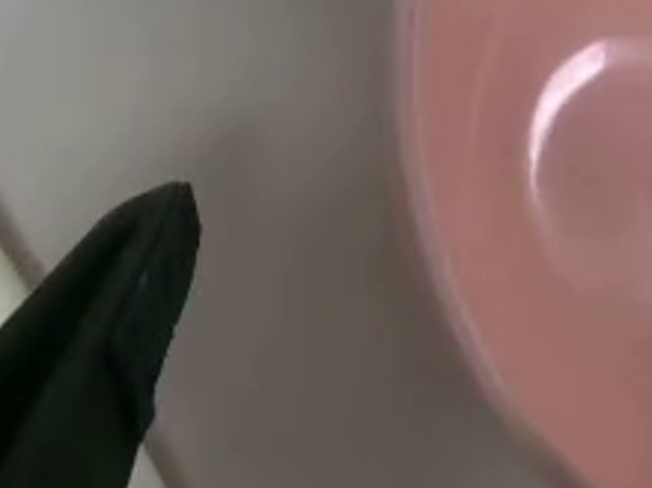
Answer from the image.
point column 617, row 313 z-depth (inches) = 7.7
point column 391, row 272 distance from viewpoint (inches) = 7.8
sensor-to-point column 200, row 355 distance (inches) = 7.5
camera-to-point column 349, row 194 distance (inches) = 7.8
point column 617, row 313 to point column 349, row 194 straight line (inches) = 2.4
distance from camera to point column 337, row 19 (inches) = 8.0
